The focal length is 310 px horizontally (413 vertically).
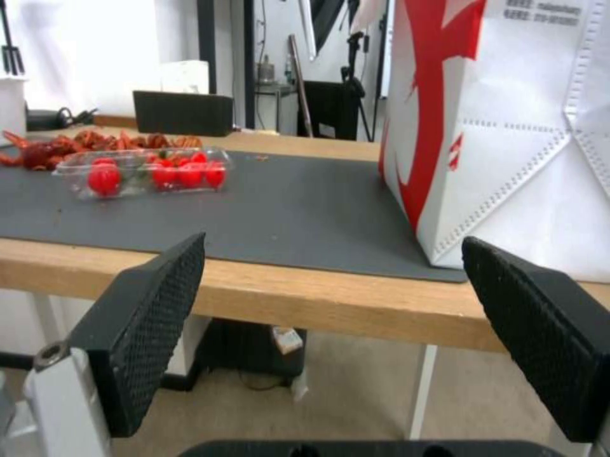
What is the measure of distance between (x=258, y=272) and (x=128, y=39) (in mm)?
807

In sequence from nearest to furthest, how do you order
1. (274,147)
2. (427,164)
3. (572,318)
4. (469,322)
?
(572,318) < (469,322) < (427,164) < (274,147)

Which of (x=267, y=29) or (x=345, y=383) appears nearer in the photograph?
(x=345, y=383)

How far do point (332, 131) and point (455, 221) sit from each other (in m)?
2.52

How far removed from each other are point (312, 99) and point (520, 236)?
2579mm

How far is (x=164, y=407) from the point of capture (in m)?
1.10

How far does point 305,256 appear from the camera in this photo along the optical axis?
0.27 meters

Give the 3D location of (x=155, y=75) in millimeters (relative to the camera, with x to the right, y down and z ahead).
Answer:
(-424, -323, 851)

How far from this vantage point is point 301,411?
111.7cm

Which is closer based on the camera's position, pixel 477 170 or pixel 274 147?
pixel 477 170

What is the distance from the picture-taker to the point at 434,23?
0.27 metres

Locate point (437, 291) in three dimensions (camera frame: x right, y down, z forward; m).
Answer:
(0.100, 0.036, 0.234)

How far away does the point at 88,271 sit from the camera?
24.2 cm

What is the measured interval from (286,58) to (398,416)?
90.49 inches

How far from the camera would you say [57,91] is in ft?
2.91

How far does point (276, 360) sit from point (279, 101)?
1172mm

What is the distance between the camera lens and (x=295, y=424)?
1076 millimetres

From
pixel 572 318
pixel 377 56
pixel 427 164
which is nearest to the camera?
pixel 572 318

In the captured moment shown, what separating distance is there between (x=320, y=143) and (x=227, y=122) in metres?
0.25

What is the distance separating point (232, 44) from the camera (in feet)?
4.04

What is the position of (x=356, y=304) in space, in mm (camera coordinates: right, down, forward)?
(35, 40, 217)

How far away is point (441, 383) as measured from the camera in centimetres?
123.3

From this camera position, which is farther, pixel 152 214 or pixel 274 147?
pixel 274 147
